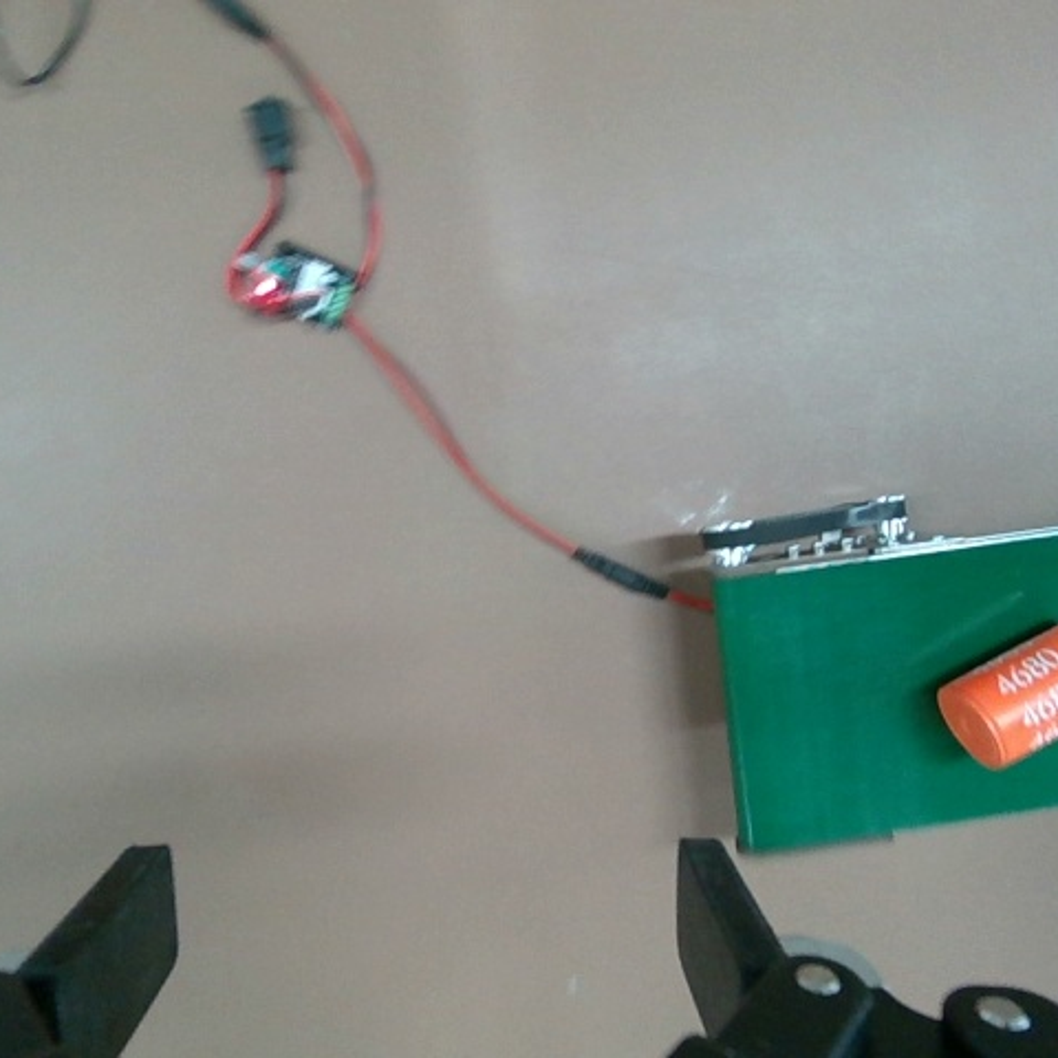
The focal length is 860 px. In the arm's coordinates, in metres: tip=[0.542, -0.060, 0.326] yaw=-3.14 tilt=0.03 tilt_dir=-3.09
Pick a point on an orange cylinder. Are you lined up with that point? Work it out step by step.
Orange cylinder: at (1039, 693)
Spot straight below the gripper: (452, 594)
Gap right in the image ~ 0.289 m
Gap up in the image ~ -0.039 m
Image right, in the arm's axes = (cos(yaw), sin(yaw)) = (cos(-3.14), sin(-3.14)) = (-1.000, -0.002)
Image up, in the arm's axes = (-sin(yaw), cos(yaw)) = (0.002, -1.000)
Move = gap right * image right + gap up * image up = 0.289 * (-1.000, -0.002) + (-0.039) * (0.002, -1.000) = (-0.289, 0.038) m
Target = tip + move = (0.542, -0.060) + (-0.289, 0.038) = (0.253, -0.022) m
Distance to move = sqrt((-0.289)**2 + 0.038**2) = 0.291 m
Lined up (within 0.02 m)? 0.291 >= 0.02, so no
